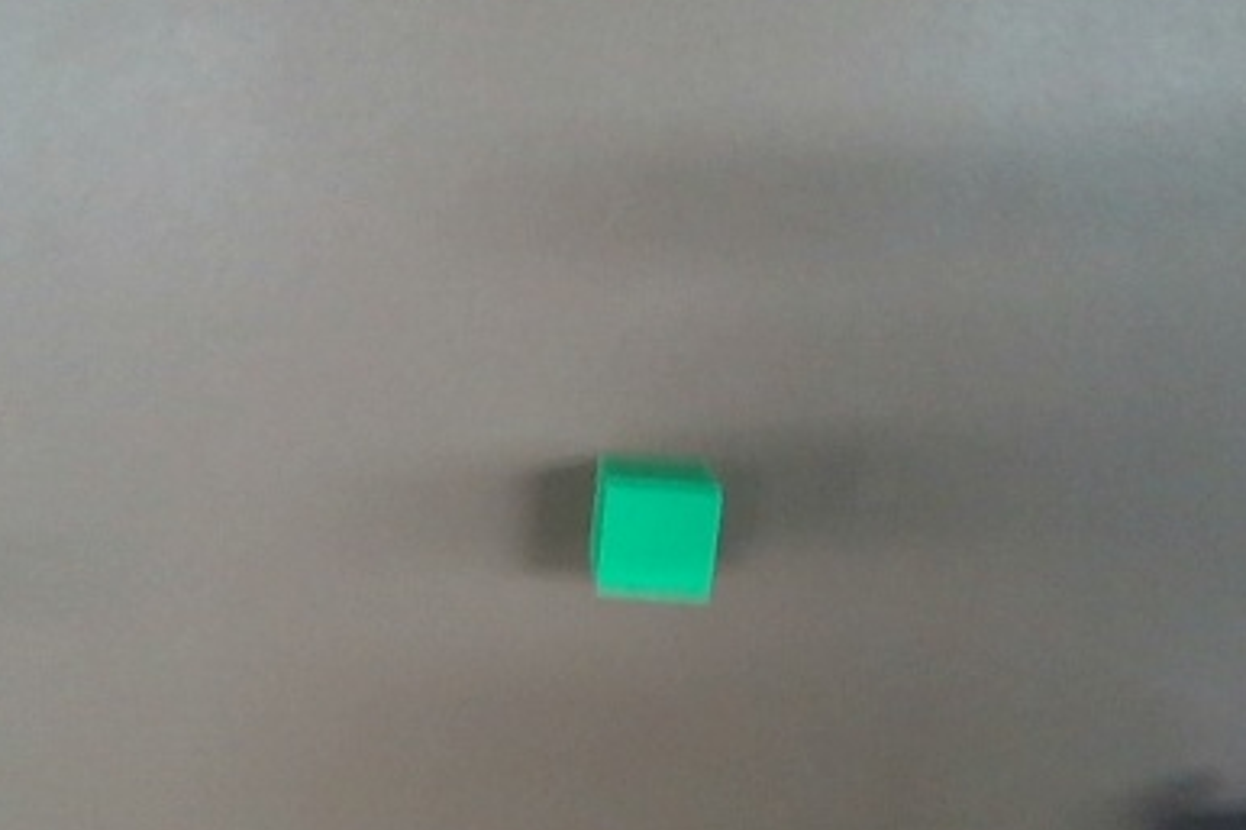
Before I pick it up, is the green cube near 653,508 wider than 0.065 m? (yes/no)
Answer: No.
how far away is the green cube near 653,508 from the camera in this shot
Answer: 372 mm.
